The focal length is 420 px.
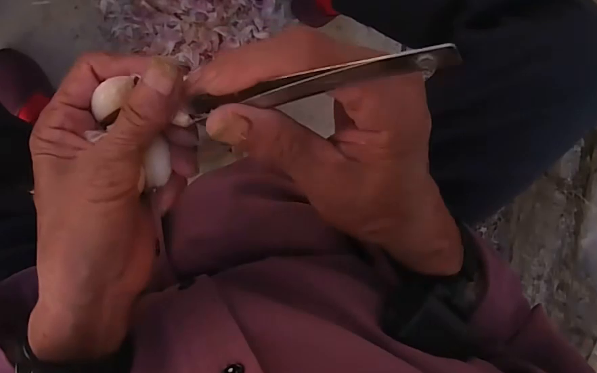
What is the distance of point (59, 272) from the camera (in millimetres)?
155

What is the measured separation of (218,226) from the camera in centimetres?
29.8

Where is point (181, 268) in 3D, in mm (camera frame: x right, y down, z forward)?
(-83, 58, 284)

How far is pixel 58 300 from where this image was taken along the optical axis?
0.16 meters

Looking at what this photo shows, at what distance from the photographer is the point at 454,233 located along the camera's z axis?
0.774ft

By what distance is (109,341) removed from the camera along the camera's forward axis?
188 millimetres

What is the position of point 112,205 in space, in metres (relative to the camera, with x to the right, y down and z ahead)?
(-0.075, 0.007, 0.157)

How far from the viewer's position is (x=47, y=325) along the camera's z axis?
0.536 feet

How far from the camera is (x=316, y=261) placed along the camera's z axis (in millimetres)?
266

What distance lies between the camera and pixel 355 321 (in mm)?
217

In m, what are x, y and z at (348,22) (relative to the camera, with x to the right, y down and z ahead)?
(0.100, -0.279, 0.680)

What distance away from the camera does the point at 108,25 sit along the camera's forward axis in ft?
1.82
